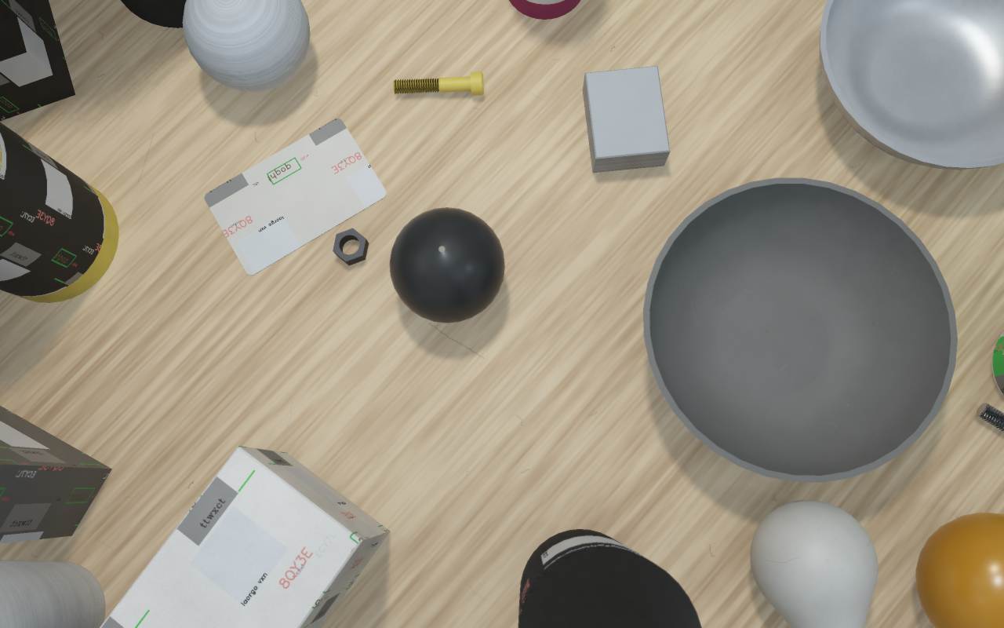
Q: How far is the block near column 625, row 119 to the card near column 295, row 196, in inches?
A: Going straight from the block near column 625, row 119 to the card near column 295, row 196 covers 7.1 inches.
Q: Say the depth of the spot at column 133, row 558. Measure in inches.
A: From where the picture was taken, the spot at column 133, row 558 is about 16.0 inches away.
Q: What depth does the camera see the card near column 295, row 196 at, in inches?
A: The depth of the card near column 295, row 196 is 17.4 inches.
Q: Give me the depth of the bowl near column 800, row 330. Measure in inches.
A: The range from the camera to the bowl near column 800, row 330 is 16.4 inches.
